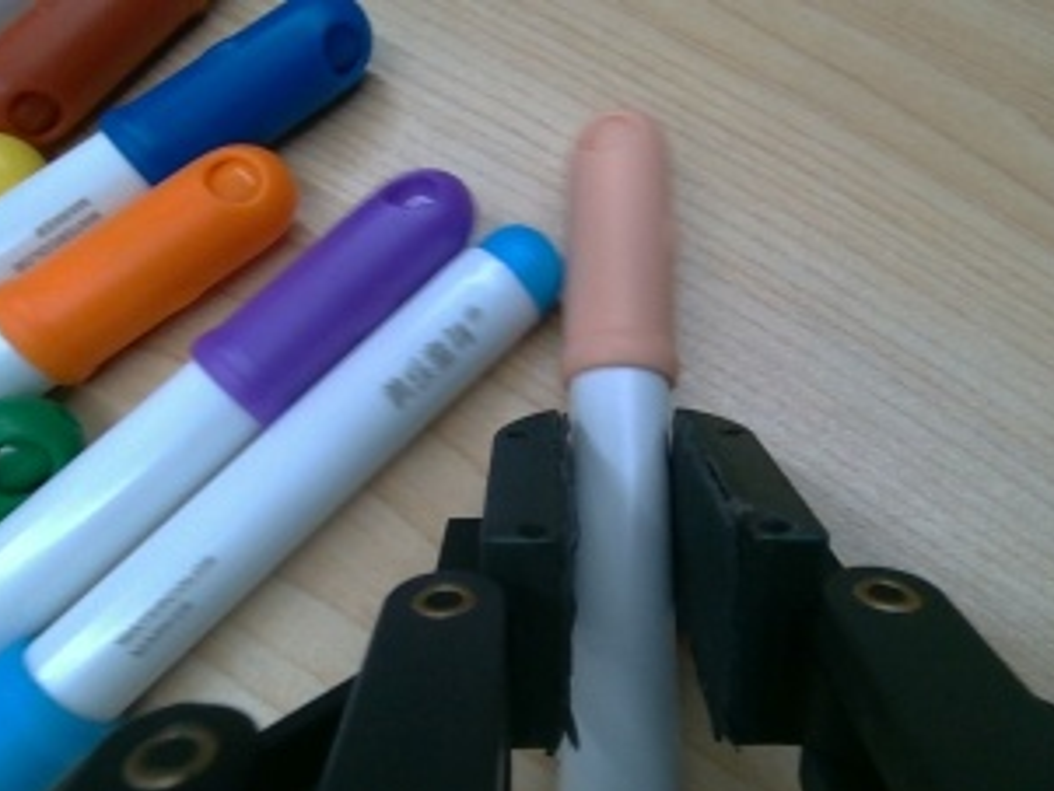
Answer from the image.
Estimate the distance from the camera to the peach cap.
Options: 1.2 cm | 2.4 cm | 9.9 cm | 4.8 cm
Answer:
9.9 cm
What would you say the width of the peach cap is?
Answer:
1.5 cm
